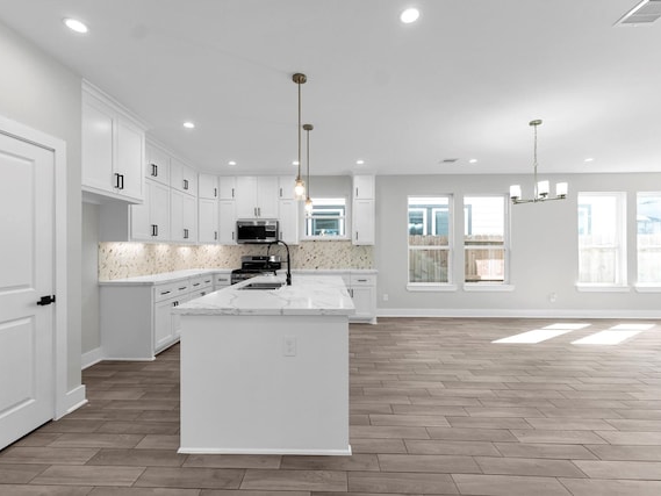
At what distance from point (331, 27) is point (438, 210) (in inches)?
189

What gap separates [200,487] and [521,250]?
20.5 feet

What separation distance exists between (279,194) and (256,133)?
2063 mm

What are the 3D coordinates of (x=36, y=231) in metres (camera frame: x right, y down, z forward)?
(-2.01, -0.11, 2.23)

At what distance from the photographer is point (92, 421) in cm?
241

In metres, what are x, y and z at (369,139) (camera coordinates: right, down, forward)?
(0.50, -1.38, 4.27)

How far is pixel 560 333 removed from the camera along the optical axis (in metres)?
5.01

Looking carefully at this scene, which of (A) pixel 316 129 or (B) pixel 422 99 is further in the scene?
(A) pixel 316 129

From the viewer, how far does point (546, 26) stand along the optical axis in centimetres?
213

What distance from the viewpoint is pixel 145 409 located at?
2605 mm

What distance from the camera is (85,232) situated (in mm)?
3476

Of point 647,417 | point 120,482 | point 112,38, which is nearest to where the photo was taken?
point 120,482

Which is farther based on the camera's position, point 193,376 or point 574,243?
point 574,243

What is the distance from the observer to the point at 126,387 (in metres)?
3.01

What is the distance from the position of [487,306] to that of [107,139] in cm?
620

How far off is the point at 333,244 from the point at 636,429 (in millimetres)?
4556

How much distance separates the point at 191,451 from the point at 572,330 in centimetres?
556

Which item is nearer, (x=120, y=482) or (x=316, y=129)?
(x=120, y=482)

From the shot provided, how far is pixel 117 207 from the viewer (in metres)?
3.72

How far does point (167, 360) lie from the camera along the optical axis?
3731 mm

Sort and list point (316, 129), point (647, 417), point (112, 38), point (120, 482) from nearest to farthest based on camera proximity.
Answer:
point (120, 482) < point (112, 38) < point (647, 417) < point (316, 129)

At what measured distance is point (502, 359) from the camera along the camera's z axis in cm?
386

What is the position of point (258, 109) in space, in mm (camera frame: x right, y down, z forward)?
(-719, -1372, 3300)
